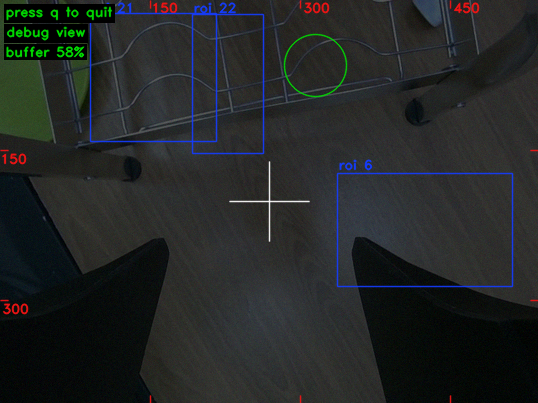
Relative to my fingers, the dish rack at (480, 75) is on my right.
